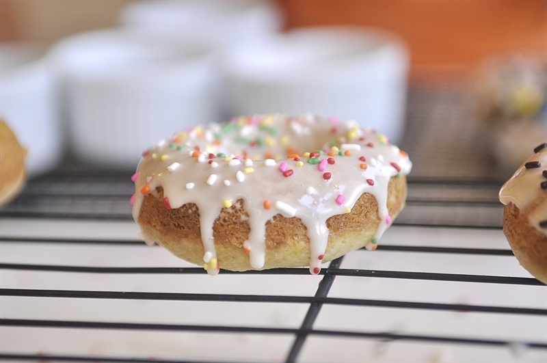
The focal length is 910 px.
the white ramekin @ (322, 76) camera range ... 0.418 m
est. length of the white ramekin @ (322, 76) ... 0.088 m
